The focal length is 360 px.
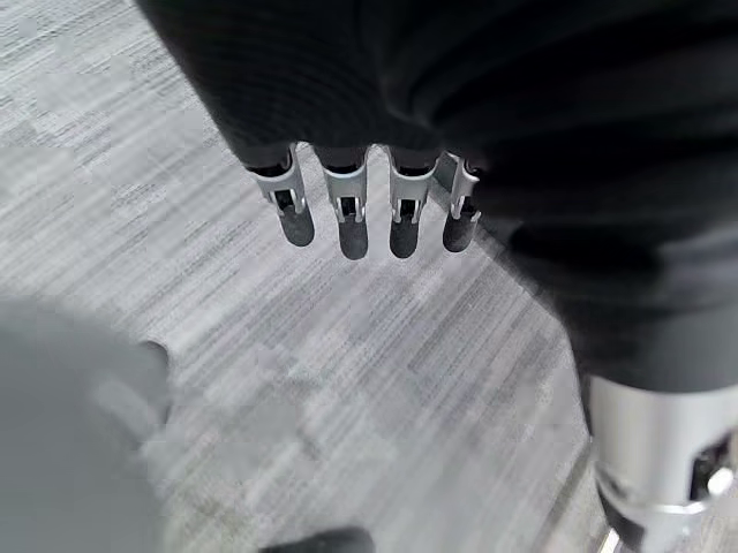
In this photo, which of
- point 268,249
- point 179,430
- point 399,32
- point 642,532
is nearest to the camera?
point 399,32

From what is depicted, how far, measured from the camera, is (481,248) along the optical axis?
0.66m

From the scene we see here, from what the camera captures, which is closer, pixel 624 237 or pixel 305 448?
pixel 624 237

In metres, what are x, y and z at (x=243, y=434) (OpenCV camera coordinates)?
(-0.186, 0.193, 0.506)

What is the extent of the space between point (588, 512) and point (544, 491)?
0.289 ft

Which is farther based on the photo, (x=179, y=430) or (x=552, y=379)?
(x=552, y=379)

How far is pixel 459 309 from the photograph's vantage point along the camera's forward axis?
24.66 inches

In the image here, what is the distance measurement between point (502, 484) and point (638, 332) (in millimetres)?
614

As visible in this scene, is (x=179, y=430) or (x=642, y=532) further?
(x=179, y=430)

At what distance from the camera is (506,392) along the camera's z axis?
612mm

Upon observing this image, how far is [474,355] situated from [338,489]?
0.979 feet

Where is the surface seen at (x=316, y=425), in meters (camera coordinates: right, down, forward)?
(-0.089, 0.190, 0.532)

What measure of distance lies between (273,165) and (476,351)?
560 millimetres

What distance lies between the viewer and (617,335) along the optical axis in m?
0.06

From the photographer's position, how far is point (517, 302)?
656 millimetres

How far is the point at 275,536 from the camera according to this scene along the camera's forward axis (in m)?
0.48

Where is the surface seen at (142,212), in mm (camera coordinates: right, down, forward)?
(-345, -125, 534)

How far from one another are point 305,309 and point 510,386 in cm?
36.9

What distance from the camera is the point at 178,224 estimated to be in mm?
543

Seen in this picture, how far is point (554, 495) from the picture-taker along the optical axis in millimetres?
594

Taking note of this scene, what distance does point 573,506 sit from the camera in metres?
0.60

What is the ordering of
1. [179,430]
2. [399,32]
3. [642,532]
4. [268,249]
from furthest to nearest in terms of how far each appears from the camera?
[268,249] → [179,430] → [642,532] → [399,32]
